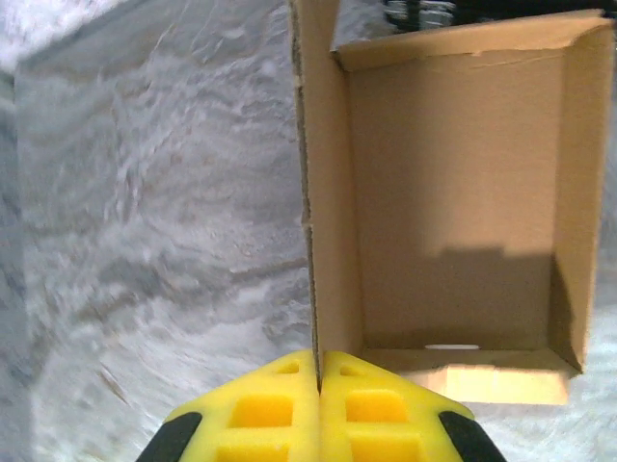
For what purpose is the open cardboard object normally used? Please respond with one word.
Storage
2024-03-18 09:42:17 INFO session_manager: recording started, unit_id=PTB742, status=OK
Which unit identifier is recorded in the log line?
The unit identifier recorded in the log line is PTB742.
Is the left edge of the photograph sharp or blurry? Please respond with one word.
Blurry
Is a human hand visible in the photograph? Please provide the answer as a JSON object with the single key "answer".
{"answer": "no"}
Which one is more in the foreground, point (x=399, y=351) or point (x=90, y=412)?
point (x=399, y=351)
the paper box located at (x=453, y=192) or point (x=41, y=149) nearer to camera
the paper box located at (x=453, y=192)
